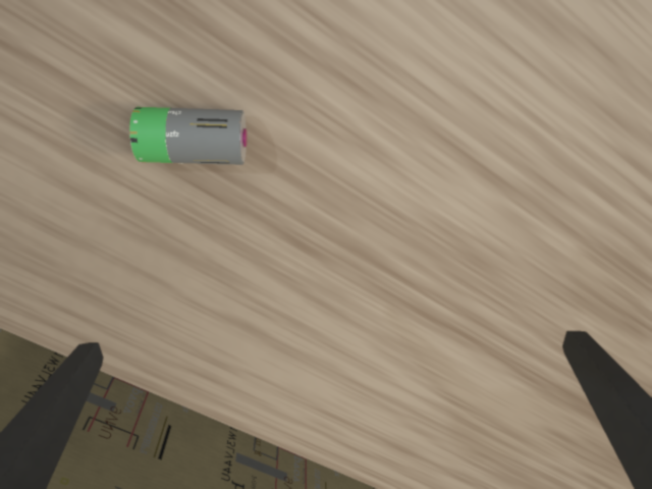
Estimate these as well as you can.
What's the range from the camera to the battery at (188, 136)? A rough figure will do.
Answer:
23 centimeters.
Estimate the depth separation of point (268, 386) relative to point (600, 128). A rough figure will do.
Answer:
8 centimeters.
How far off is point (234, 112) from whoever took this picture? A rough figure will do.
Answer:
23 centimeters.
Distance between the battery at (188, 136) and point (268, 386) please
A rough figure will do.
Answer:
18 centimeters.
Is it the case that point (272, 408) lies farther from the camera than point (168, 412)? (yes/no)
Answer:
No.
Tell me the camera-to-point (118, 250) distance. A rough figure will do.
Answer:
28 centimeters.
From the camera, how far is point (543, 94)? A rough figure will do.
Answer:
25 centimeters.
